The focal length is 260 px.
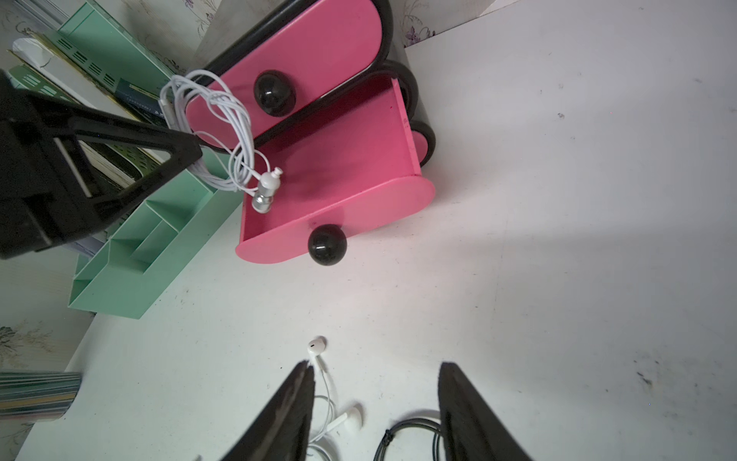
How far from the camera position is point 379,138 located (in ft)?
0.796

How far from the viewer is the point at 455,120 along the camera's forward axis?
12.19 inches

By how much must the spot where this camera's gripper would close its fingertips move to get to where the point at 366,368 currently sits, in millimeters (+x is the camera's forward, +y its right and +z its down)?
(135, -4, 66)

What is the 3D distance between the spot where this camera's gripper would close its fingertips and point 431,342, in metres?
0.136

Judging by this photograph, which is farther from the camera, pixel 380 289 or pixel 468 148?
pixel 468 148

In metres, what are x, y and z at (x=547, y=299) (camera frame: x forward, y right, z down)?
(0.193, 0.132, 0.049)

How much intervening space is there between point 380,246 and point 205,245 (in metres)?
0.342

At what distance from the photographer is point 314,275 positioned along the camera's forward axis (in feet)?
0.999

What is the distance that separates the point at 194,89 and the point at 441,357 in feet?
0.889

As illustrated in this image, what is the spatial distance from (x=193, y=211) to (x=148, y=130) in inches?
13.58

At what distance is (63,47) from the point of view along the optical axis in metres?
0.422

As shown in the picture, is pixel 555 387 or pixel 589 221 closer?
pixel 555 387

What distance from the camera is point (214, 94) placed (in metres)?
0.183

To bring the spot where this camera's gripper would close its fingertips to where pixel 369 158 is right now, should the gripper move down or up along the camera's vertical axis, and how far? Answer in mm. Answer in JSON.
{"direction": "up", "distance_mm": 111}

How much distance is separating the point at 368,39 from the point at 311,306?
0.788ft

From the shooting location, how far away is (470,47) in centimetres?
35.6

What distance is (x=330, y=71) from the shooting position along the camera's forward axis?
20.3cm

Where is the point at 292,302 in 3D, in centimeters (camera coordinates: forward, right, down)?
(30.2, -9.1, 8.1)

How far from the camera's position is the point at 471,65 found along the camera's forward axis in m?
0.340

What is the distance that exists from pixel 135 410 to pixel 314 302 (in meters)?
0.299

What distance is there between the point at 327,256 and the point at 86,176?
138mm

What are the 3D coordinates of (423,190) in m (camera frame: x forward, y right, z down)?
(0.182, 0.037, -0.025)

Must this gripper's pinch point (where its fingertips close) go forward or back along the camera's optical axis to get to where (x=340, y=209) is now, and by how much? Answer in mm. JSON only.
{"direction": "forward", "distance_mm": 94}

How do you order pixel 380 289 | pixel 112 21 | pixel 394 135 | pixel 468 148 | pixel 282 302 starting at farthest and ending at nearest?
pixel 112 21 > pixel 282 302 > pixel 468 148 > pixel 380 289 > pixel 394 135

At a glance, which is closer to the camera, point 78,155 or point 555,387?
point 78,155

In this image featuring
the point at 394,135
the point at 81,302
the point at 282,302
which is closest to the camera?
the point at 394,135

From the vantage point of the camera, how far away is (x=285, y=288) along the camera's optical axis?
317 millimetres
